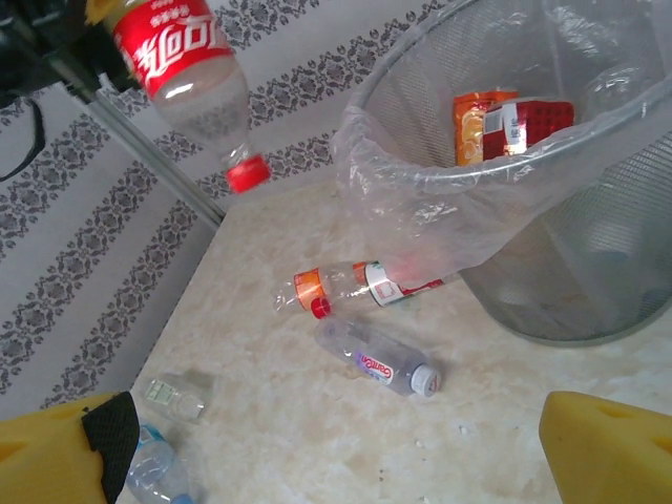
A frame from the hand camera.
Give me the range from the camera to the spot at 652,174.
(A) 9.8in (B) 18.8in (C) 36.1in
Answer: A
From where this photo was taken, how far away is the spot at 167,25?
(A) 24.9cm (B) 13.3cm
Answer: A
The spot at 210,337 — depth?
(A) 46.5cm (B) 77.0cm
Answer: B
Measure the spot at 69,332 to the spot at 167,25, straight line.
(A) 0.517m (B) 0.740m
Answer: B
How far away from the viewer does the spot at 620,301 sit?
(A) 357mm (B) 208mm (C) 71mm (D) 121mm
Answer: A
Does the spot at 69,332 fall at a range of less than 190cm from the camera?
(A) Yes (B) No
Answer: A
